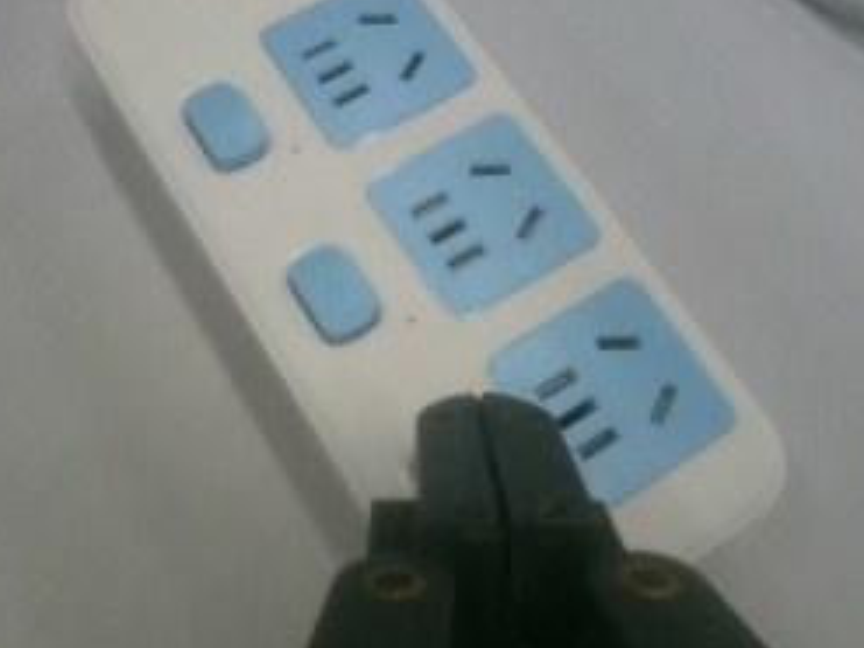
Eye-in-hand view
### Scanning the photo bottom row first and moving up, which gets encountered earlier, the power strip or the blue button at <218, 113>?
The power strip

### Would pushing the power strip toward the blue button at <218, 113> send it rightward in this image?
No

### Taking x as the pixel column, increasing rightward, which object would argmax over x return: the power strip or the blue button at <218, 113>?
The power strip

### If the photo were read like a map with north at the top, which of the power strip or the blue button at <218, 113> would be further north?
The blue button

